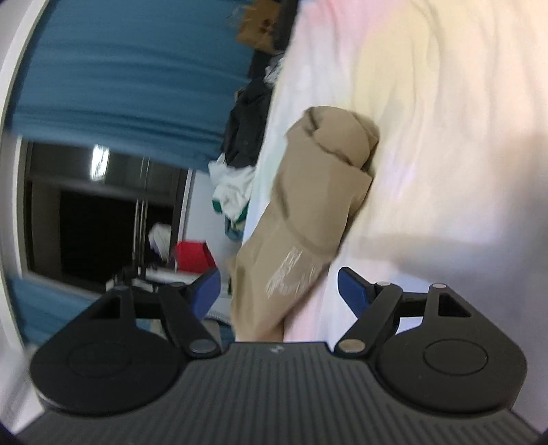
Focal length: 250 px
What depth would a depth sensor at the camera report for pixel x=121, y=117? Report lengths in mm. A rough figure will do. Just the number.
1245
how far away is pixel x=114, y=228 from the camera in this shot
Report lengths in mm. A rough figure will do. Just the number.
1662
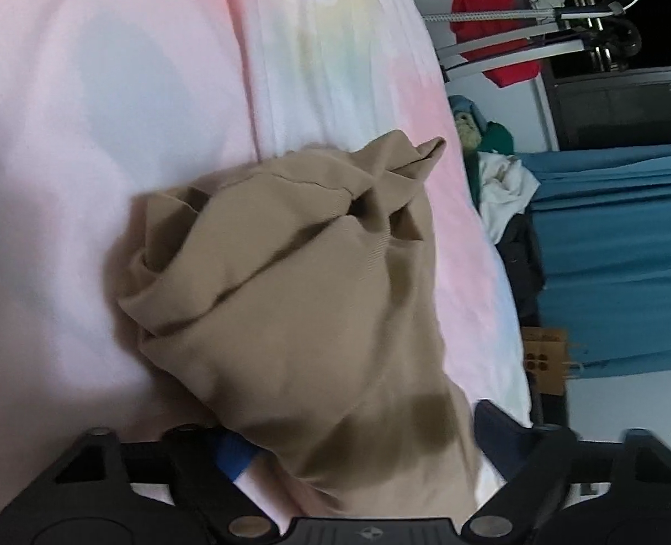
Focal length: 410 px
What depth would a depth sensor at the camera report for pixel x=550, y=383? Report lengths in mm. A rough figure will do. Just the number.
1742
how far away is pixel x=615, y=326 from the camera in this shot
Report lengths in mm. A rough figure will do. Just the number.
1735
